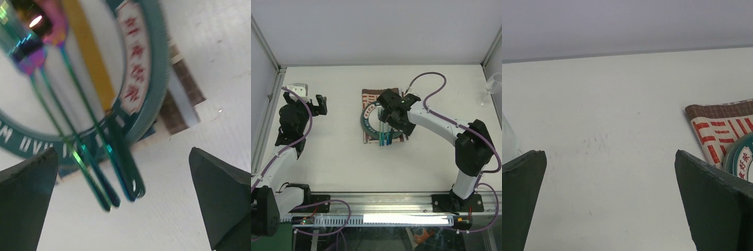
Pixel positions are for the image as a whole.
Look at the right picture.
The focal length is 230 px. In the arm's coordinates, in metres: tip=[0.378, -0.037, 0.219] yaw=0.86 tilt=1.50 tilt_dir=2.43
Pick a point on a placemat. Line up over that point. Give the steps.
Placemat: at (726, 122)
Where the gripper would land: (605, 225)
Error right in the picture ≈ 0.216 m
Error up in the picture ≈ 0.174 m
Picture right, in the arm's axes = (cos(yaw), sin(yaw)) = (cos(0.86), sin(0.86)) = (0.652, 0.758)
Picture up, in the arm's axes = (-sin(yaw), cos(yaw)) = (-0.758, 0.652)
Move = error right × picture right + error up × picture up = 0.216 × (0.652, 0.758) + 0.174 × (-0.758, 0.652) = (0.009, 0.277) m
Target = tip + move = (0.378, -0.037) + (0.009, 0.277) = (0.387, 0.240) m
Length of the move = √(0.009² + 0.277²) = 0.277 m
Lined up to begin with (within 0.02 m)? 0.277 ≥ 0.02, so no
